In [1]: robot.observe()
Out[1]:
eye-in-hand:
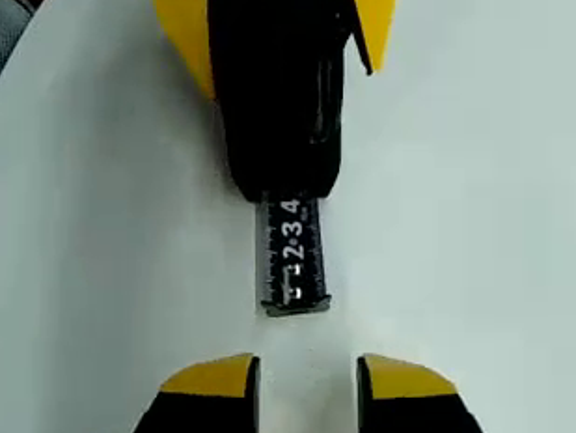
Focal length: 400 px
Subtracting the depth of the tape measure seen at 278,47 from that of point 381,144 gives 6.4 cm.
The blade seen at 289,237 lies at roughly 15.3 cm from the camera.
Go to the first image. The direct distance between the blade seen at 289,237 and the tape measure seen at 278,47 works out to 7.2 cm.
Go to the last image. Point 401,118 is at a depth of 18.5 cm.
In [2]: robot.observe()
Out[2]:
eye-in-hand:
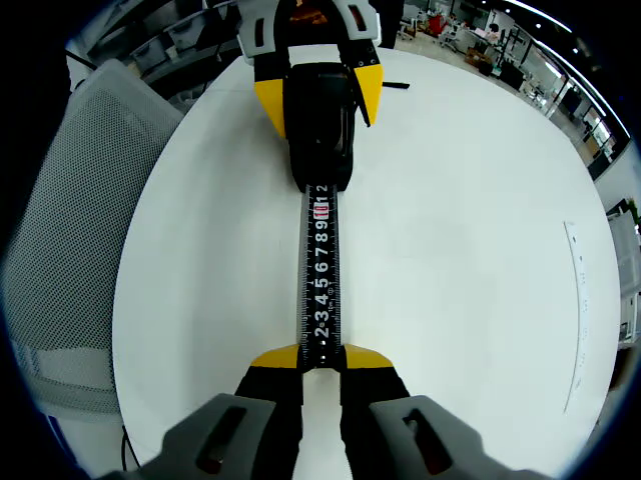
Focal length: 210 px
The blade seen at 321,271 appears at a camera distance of 13.0 cm.
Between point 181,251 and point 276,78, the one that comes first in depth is point 276,78.
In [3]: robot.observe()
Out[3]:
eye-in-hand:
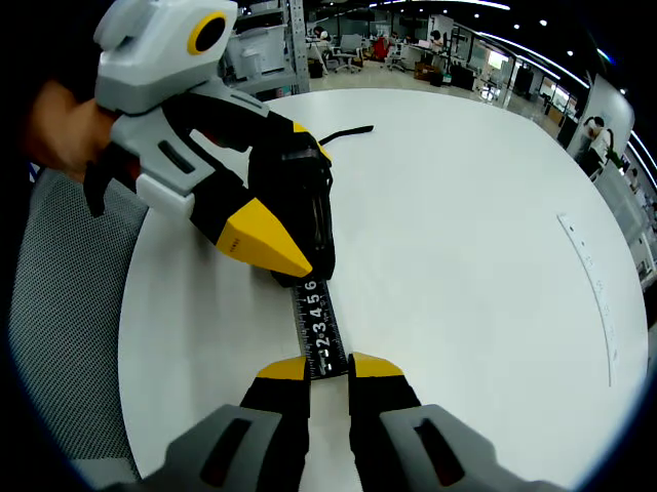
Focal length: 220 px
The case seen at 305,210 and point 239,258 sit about 4.1 cm from each other.
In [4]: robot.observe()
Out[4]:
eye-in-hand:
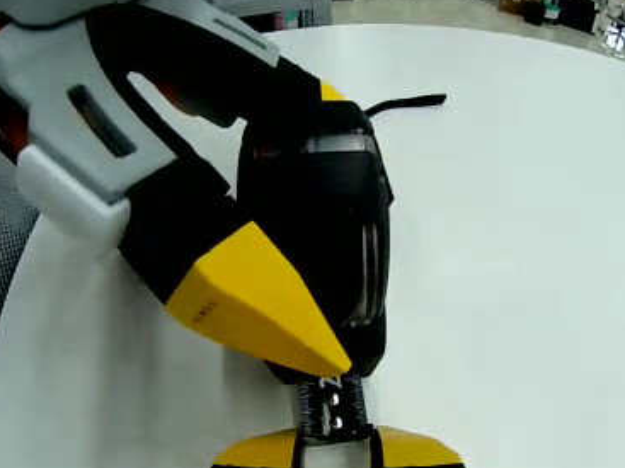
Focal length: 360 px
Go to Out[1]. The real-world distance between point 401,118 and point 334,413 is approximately 13.8 cm.
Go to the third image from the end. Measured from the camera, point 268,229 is 15.2 cm away.
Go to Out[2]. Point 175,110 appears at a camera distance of 21.9 cm.
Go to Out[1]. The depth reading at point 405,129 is 18.2 cm.
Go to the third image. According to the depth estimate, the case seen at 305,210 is 10.9 cm from the camera.
